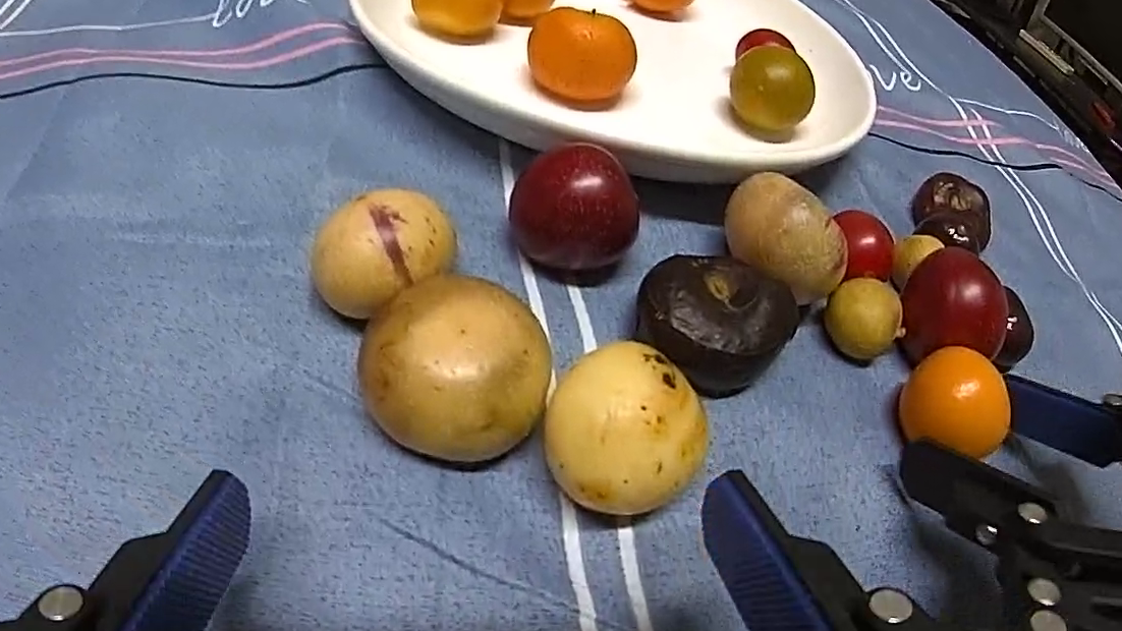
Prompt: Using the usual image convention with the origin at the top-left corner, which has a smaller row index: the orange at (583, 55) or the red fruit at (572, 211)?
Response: the orange

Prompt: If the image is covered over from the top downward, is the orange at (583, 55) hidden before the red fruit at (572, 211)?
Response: yes

